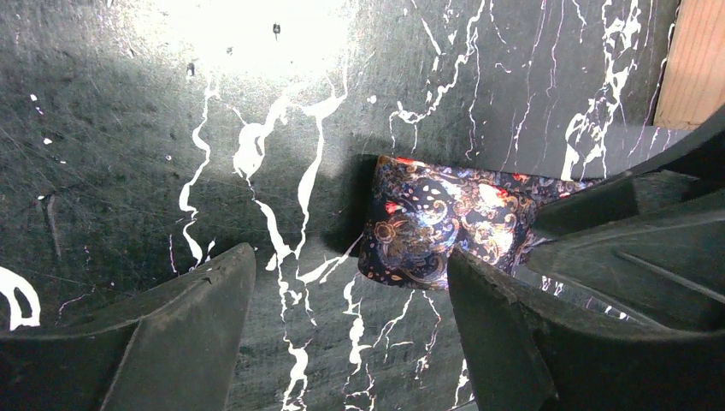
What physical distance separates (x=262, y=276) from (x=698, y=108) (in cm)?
33.4

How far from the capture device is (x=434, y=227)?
0.151 meters

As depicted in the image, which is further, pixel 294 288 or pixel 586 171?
pixel 586 171

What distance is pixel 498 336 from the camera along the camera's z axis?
9.6 centimetres

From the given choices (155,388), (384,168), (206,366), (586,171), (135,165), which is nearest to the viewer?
(155,388)

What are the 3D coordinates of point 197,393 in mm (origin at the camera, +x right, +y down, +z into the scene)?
(-41, 48, 95)

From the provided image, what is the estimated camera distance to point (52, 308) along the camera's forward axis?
0.122m

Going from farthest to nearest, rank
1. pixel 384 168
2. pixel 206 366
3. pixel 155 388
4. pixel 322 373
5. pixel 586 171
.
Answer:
pixel 586 171 → pixel 322 373 → pixel 384 168 → pixel 206 366 → pixel 155 388

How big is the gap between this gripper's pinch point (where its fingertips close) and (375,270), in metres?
0.016

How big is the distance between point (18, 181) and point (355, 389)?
7.08 inches

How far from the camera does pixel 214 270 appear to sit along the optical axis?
11.2cm

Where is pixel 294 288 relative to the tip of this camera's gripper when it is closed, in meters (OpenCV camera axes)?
(-0.026, 0.018, 0.019)

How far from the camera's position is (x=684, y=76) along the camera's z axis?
0.902ft

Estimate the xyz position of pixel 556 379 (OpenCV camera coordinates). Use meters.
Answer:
(0.038, 0.032, 0.069)

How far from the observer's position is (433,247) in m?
0.152

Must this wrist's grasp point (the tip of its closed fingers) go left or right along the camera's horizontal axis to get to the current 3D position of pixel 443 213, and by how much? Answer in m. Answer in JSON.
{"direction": "right", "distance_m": 0.038}

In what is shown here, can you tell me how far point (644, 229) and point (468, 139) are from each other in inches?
3.47

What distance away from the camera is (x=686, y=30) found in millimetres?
269

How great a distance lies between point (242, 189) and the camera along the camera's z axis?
144 mm

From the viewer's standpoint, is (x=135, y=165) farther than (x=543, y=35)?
No

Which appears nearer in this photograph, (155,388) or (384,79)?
(155,388)

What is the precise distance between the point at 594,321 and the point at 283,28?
0.130m

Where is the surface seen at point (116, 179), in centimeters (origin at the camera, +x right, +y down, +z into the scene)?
(-7.9, -1.0, 12.1)

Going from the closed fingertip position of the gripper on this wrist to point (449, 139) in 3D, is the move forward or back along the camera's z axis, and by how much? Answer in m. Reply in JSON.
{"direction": "forward", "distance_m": 0.041}

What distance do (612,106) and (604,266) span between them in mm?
160

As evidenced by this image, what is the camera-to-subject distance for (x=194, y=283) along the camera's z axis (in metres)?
0.098

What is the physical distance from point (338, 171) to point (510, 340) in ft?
0.326
